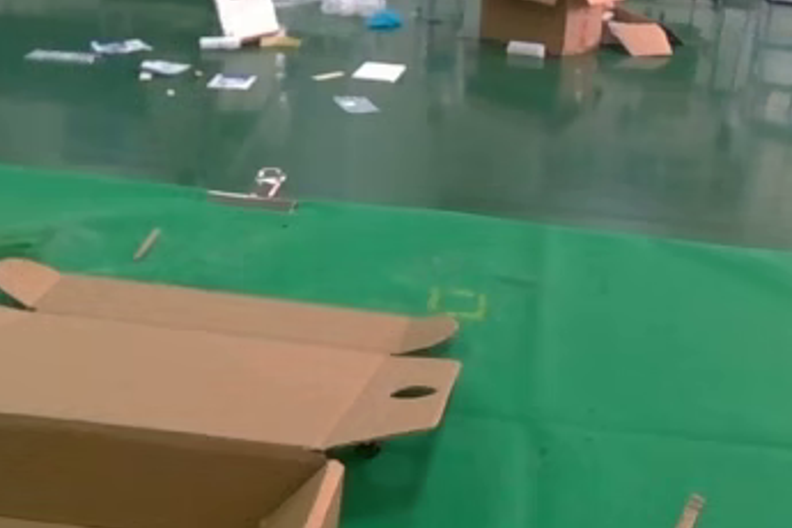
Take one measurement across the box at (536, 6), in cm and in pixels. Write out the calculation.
Physical size ≈ 56.7 cm
Endpoints: (482, 0), (603, 14)
Size in the image = √((603 − 482)² + (14 − 0)²) = 122 px
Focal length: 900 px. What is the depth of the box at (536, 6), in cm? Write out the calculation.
Depth = focal length × physical size / size in the image = 900 × 56.7 / 122 = 418.3 cm
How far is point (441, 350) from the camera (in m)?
0.57
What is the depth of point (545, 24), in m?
4.11
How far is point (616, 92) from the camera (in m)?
3.91
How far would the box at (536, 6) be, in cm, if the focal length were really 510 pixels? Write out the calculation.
Depth = focal length × physical size / size in the image = 510 × 56.7 / 122 = 237.0 cm
